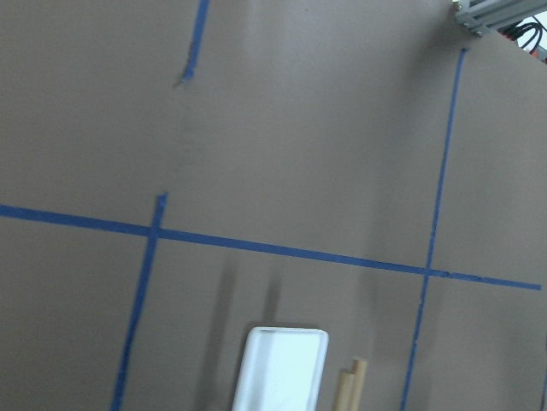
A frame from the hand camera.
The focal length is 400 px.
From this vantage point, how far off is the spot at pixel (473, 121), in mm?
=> Depth: 630 millimetres.
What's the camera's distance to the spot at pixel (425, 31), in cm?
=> The spot at pixel (425, 31) sits about 57.0 centimetres away.
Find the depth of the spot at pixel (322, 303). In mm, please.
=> 496 millimetres from the camera.
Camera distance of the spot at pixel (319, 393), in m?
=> The spot at pixel (319, 393) sits about 0.499 metres away.
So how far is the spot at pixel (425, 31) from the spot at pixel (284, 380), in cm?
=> approx 51.1 centimetres
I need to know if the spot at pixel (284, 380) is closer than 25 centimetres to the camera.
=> No
